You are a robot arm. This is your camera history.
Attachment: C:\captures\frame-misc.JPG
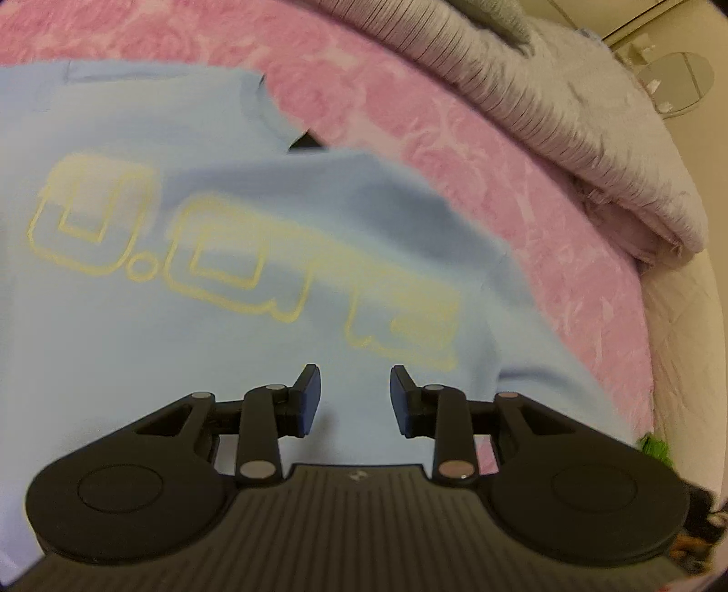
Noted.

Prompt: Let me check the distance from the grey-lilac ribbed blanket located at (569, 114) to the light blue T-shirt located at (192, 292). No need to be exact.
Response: 660 millimeters

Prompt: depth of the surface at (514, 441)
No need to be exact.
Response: 71 millimeters

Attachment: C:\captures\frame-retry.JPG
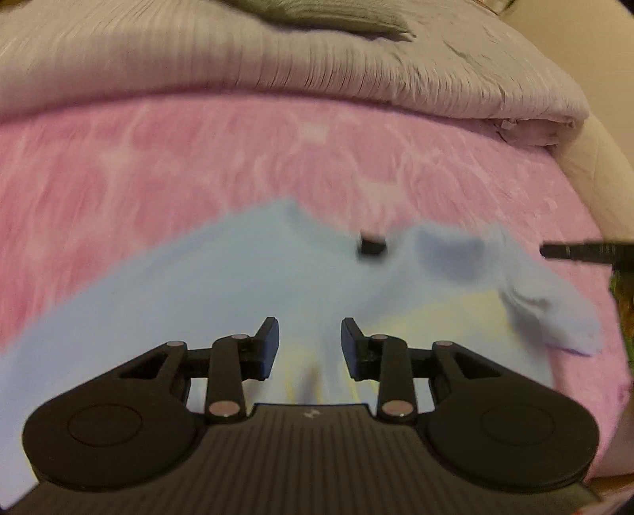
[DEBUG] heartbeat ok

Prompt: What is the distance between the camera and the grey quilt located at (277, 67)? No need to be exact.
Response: 381 millimeters

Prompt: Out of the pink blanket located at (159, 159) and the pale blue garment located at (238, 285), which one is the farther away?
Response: The pink blanket

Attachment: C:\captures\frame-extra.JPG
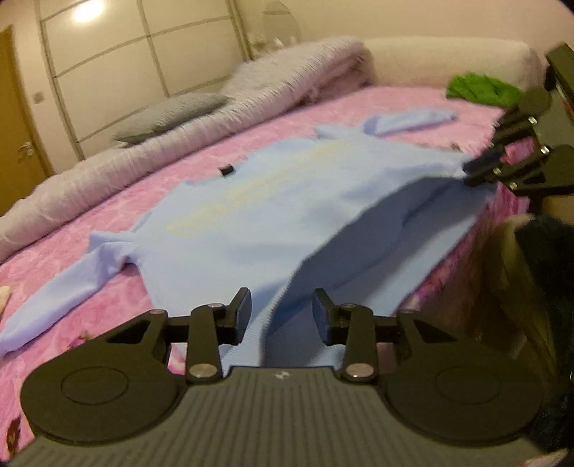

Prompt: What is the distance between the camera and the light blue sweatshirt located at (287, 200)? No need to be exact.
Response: 378 millimeters

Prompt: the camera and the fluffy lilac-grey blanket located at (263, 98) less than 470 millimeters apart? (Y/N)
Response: N

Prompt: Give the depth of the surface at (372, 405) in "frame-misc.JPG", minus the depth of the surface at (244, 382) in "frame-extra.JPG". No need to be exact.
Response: 195 millimeters

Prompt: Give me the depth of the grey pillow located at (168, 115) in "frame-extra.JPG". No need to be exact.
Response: 838 millimeters

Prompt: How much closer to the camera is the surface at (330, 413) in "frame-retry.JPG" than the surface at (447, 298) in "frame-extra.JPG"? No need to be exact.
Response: 188 millimeters

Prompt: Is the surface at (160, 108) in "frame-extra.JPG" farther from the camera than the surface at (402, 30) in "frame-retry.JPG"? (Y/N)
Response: Y

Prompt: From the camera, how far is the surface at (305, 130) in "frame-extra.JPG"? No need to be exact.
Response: 756 millimeters

